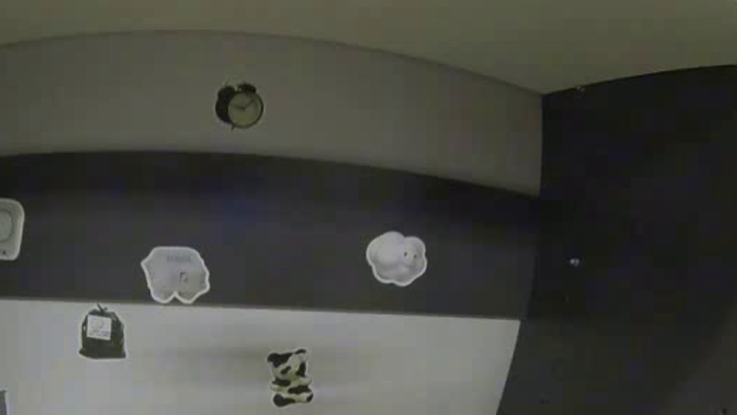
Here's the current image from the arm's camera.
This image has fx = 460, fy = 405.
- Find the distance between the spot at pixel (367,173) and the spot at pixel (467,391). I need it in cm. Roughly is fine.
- roughly 22cm
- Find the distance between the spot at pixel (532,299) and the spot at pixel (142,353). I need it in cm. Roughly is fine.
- roughly 32cm
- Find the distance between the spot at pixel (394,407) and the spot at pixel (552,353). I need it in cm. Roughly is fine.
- roughly 14cm
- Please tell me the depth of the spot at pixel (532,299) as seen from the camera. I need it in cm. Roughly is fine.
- roughly 37cm
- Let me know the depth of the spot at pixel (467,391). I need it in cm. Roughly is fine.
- roughly 36cm
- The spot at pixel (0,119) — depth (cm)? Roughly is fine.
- roughly 26cm
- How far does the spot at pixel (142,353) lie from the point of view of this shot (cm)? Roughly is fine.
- roughly 28cm
